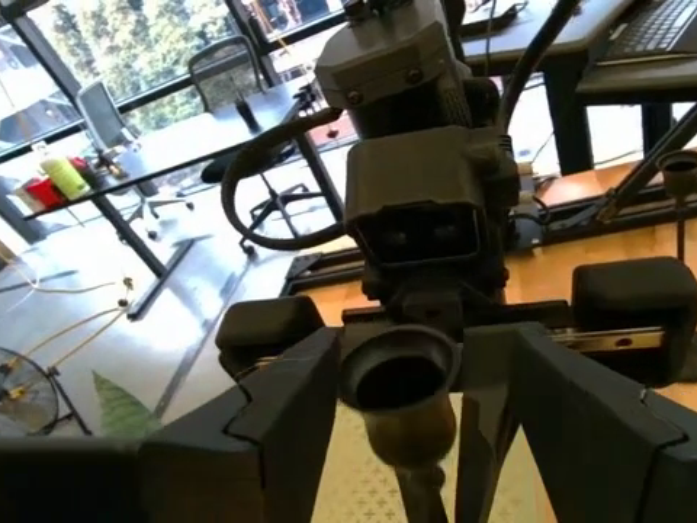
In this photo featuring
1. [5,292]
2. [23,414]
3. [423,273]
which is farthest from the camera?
[5,292]

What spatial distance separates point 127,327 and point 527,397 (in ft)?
10.603

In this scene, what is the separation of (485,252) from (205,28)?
3989 millimetres

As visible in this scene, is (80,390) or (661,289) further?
(80,390)

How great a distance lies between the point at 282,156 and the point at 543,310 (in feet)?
9.145

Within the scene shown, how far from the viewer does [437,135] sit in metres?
0.170

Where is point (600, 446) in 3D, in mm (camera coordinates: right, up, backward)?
(38, -28, -67)

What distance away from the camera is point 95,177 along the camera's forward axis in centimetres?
254.9

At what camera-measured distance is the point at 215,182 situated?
2.899 metres

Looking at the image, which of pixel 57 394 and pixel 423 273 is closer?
pixel 423 273

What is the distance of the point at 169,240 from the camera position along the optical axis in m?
3.762

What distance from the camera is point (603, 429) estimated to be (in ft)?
0.217

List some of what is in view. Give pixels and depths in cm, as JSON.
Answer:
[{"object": "holder", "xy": [402, 381], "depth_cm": 12.1}]

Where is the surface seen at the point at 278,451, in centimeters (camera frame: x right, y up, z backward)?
(-1.0, -2.6, -6.5)

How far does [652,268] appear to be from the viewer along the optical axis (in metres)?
0.166

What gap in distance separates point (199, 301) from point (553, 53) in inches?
96.00

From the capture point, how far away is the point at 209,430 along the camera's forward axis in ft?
0.201

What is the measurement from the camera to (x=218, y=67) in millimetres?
2982
